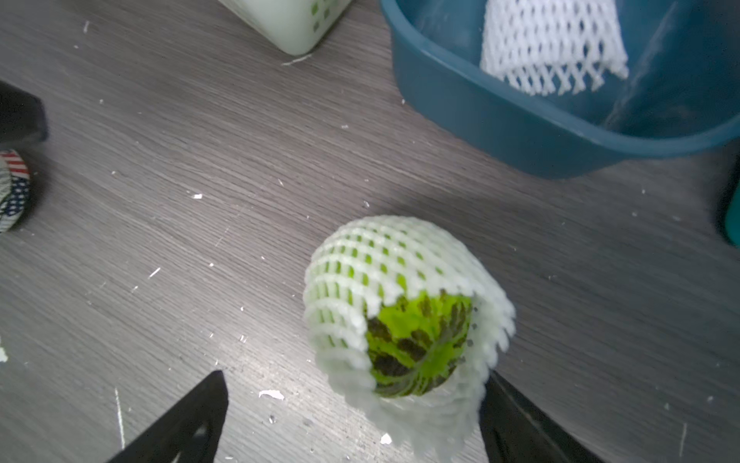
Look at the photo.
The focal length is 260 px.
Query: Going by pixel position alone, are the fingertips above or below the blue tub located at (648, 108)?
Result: below
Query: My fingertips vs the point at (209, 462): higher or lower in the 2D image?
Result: higher
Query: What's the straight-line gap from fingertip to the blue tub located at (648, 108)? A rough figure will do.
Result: 199 millimetres
